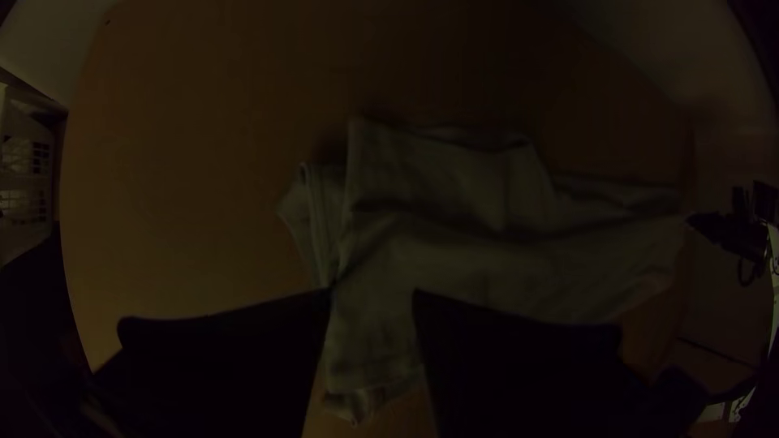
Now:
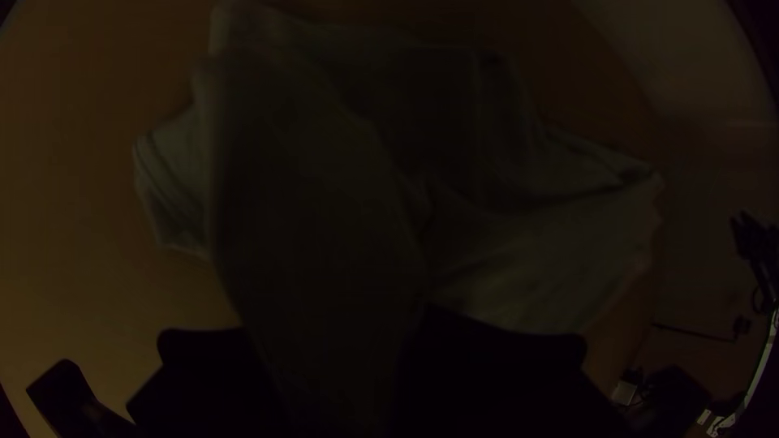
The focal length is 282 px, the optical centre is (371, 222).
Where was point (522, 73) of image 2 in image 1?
[495, 140]
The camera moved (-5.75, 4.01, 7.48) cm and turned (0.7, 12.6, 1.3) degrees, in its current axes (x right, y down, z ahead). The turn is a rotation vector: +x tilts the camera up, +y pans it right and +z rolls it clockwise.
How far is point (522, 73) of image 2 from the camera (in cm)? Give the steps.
In image 1: (495, 140)
Lens distortion: too large to triangulate
Depth ~ 16.5 cm
